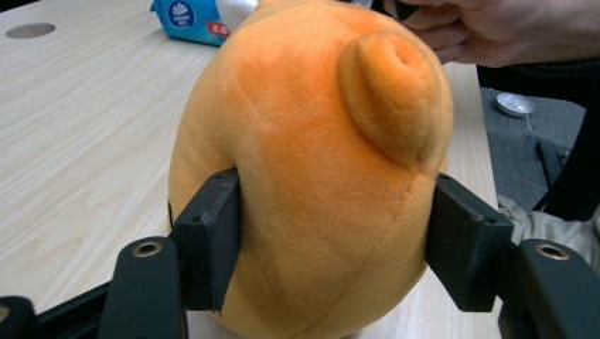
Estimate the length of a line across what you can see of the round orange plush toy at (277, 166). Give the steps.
Actual size ≈ 8.3 cm
Opposite edges: (174, 146), (432, 197)
Size in pixels = √((432 - 174)² + (197 - 146)²) = 263 px
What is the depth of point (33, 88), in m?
0.280
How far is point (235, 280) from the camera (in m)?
0.091
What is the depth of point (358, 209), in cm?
7.6
